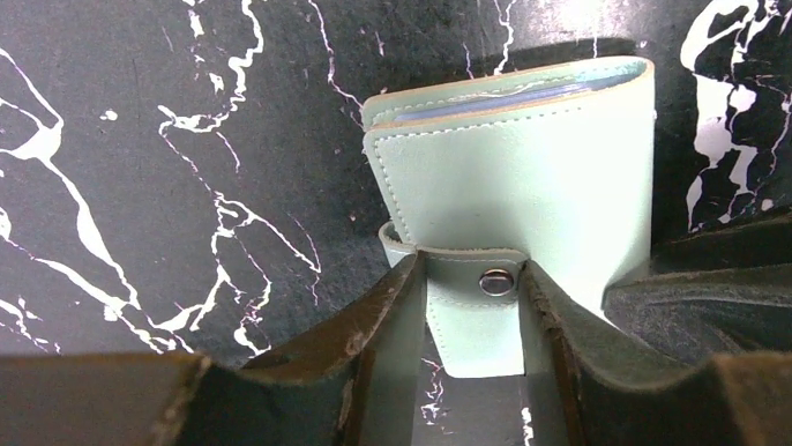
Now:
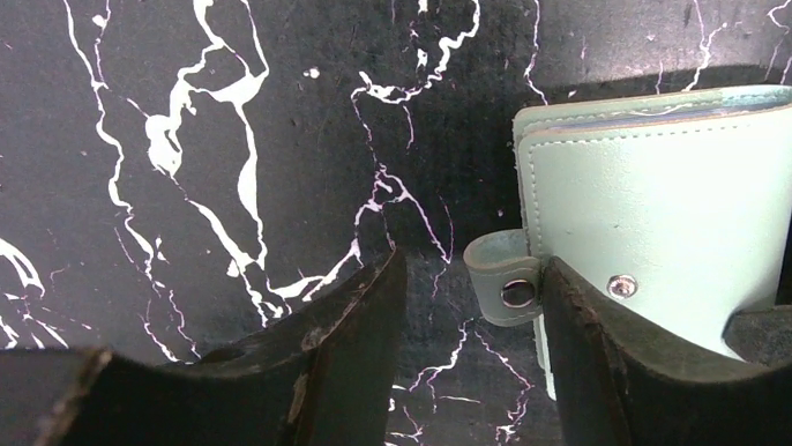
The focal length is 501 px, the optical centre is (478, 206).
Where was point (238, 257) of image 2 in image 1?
[109, 302]
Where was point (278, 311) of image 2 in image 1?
[171, 343]
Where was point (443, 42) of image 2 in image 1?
[233, 62]
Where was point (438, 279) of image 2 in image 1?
[314, 288]
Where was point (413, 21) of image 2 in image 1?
[193, 46]
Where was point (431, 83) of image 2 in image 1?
[236, 106]
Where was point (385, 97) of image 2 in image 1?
[194, 127]
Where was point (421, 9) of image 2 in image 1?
[197, 33]
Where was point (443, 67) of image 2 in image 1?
[243, 87]
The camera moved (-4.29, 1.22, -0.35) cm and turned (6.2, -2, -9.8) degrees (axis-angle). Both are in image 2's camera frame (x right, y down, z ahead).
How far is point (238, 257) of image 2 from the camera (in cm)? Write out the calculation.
Match in image 1: (109, 302)
Lens distortion: small
Without the rotation = (109, 302) rotated by (-6.2, 2, 9.8) degrees = (113, 293)
Shift in x = 113 - 238 = -125 px
Pixels from centre = 113 - 478 = -365 px
Depth = (focal length · move right - pixels from centre · move ahead) / shift = (501 · (-4.29) - (-365) · (-0.35)) / (-125) = (-2149.29 - 127.75) / (-125) = -2277.04 / (-125) = 18.2 cm
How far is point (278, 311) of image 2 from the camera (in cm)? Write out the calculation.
Match in image 1: (171, 343)
Lens distortion: small
Without the rotation = (171, 343) rotated by (-6.2, 2, 9.8) degrees = (162, 345)
Shift in x = 162 - 278 = -116 px
Pixels from centre = 162 - 478 = -316 px
Depth = (focal length · move right - pixels from centre · move ahead) / shift = (501 · (-4.29) - (-316) · (-0.35)) / (-116) = (-2149.29 - 110.6) / (-116) = -2259.89 / (-116) = 19.5 cm
